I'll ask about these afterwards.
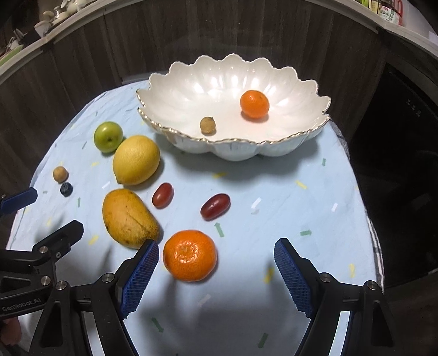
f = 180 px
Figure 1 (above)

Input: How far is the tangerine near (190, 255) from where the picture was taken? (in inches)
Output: 5.1 inches
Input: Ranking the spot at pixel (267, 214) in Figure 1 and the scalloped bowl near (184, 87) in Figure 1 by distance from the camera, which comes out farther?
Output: the scalloped bowl near (184, 87) in Figure 1
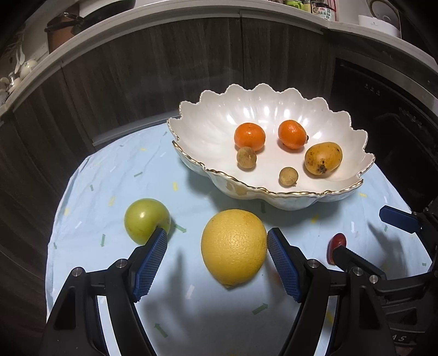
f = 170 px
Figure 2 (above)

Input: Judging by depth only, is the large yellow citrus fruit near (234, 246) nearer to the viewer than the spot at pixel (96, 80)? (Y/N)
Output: Y
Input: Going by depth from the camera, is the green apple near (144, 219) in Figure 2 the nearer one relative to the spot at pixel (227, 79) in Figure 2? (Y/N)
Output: Y
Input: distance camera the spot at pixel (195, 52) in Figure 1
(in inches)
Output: 19.9 inches
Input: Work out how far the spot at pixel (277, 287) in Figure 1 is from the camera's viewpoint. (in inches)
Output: 5.4 inches
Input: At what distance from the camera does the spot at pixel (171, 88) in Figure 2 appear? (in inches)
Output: 18.0 inches
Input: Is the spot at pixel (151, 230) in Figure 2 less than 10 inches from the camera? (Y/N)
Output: Y
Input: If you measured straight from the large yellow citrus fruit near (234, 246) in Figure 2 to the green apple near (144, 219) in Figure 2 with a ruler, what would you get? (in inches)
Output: 3.2 inches
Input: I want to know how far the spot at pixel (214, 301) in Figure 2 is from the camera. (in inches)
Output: 4.9 inches
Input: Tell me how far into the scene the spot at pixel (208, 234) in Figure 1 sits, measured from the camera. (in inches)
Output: 6.8 inches
